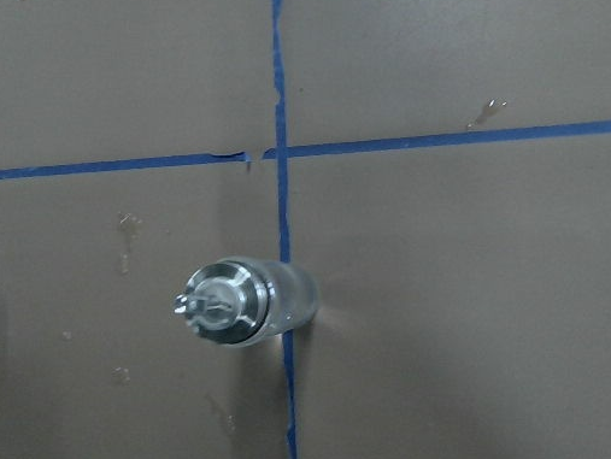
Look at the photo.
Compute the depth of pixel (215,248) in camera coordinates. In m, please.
0.521 m

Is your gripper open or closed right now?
I can't tell, because my gripper isn't visible in this picture.

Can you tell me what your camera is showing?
I'm looking down at a clear container with a shiny metallic top on a dull grey-brown surface marked with crossing strips of blue tape.

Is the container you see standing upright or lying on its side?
Standing upright

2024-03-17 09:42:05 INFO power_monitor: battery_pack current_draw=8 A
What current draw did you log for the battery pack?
8 A

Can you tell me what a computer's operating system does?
It manages the computer's hardware and lets other programs run on it.

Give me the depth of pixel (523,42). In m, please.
0.478 m

